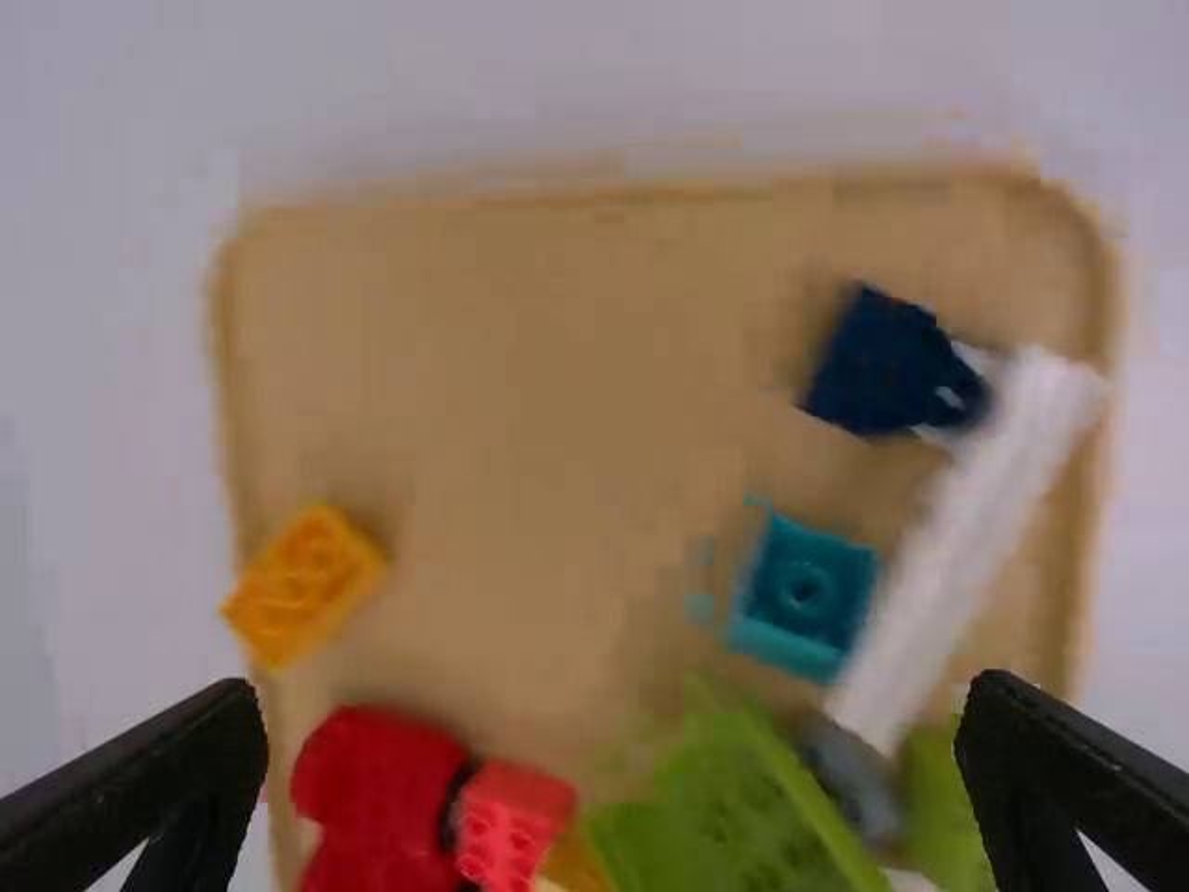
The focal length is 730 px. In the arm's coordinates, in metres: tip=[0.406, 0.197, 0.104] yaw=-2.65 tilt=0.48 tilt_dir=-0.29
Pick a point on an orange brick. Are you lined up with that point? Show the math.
Orange brick: pixel (305, 586)
Going straight down, the gripper lands at: (750, 535)
Error right in the picture ≈ -0.151 m
Error up in the picture ≈ -0.029 m
Picture right, in the arm's axes = (cos(yaw), sin(yaw)) = (cos(-2.65), sin(-2.65)) = (-0.882, -0.472)
Picture up, in the arm's axes = (-sin(yaw), cos(yaw)) = (0.472, -0.882)
Move = error right × picture right + error up × picture up = -0.151 × (-0.882, -0.472) + (-0.029) × (0.472, -0.882) = (0.119, 0.097) m
New position = tip + move = (0.406, 0.197) + (0.119, 0.097) = (0.525, 0.294) m
Distance to move = √(0.119² + 0.097²) = 0.154 m
Lined up (within 0.02 m)? 0.154 ≥ 0.02, so no
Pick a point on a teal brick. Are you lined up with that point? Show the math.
Teal brick: pixel (805, 595)
Going straight down, the gripper lands at: (750, 535)
Error right in the picture ≈ 0.015 m
Error up in the picture ≈ -0.014 m
Picture right, in the arm's axes = (cos(yaw), sin(yaw)) = (cos(-2.65), sin(-2.65)) = (-0.882, -0.472)
Picture up, in the arm's axes = (-sin(yaw), cos(yaw)) = (0.472, -0.882)
Move = error right × picture right + error up × picture up = 0.015 × (-0.882, -0.472) + (-0.014) × (0.472, -0.882) = (-0.020, 0.005) m
New position = tip + move = (0.406, 0.197) + (-0.020, 0.005) = (0.386, 0.202) m
Distance to move = √((-0.020)² + 0.005²) = 0.021 m
Lined up (within 0.02 m)? 0.021 ≥ 0.02, so no
